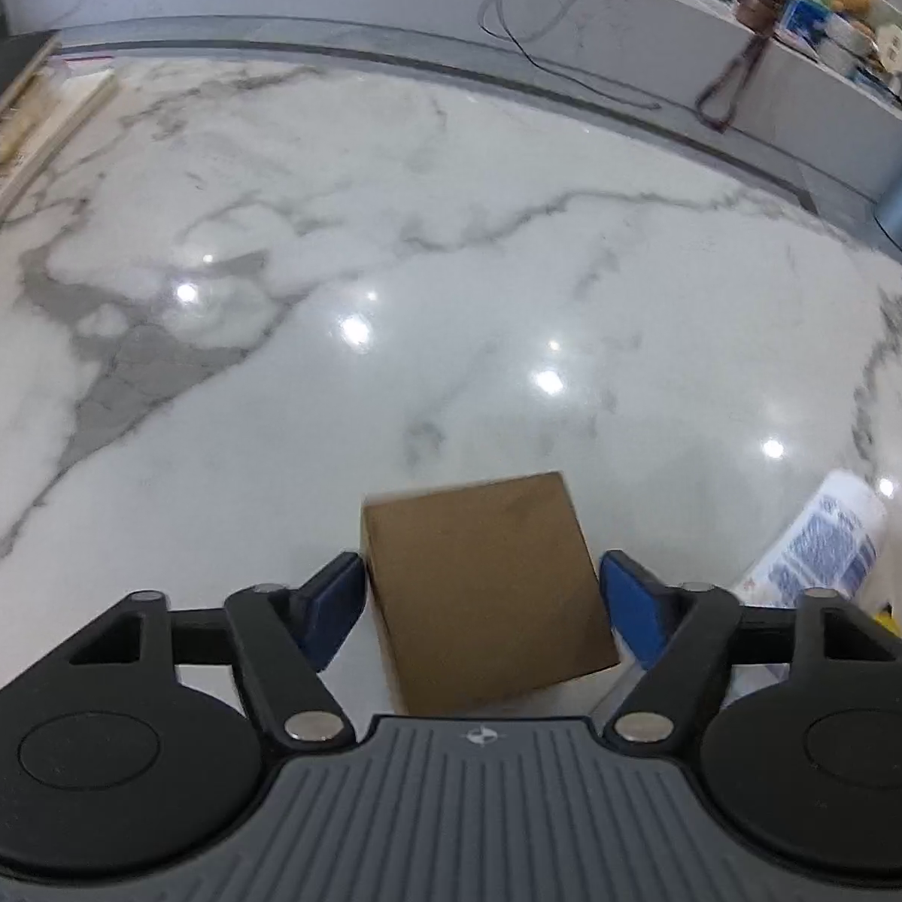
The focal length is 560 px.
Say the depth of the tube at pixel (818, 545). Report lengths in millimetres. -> I'd estimate 187 mm.
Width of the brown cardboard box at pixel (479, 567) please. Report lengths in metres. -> I'd put it at 0.053 m.
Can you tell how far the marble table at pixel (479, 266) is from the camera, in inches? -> Close to 10.0 in.
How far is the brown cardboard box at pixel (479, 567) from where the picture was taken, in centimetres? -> Close to 13.0 cm.
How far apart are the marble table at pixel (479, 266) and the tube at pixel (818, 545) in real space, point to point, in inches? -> About 7.5 in.
